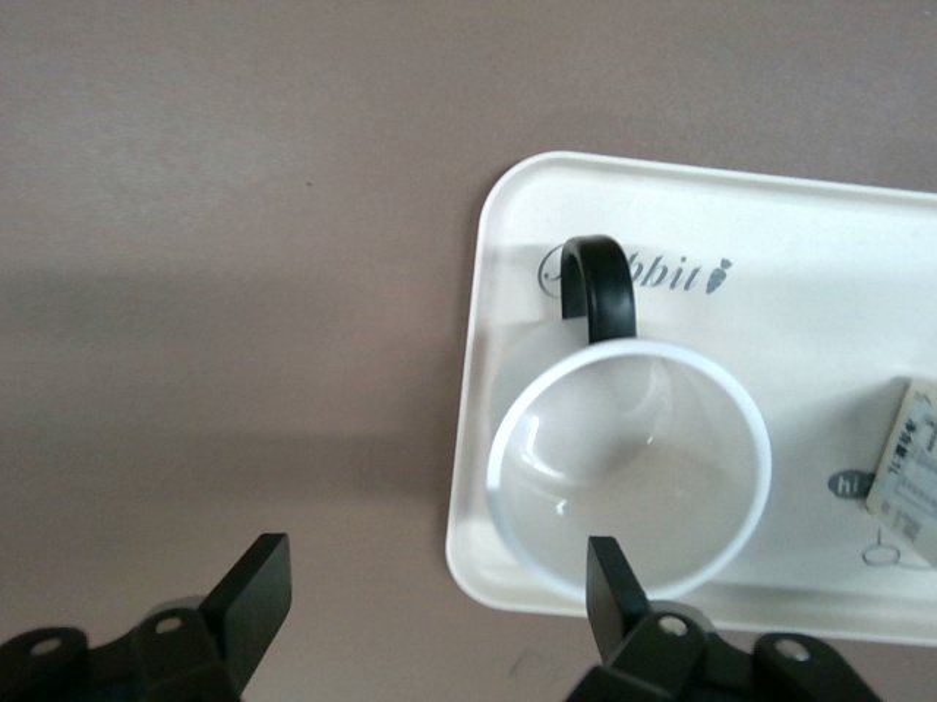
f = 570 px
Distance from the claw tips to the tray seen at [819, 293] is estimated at 0.22 meters.
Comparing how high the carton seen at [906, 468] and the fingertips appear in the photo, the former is higher.
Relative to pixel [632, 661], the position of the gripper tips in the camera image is higher.
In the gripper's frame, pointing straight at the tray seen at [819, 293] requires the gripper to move up.
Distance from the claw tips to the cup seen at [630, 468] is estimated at 0.14 meters.
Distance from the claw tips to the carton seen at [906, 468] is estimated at 0.23 meters.
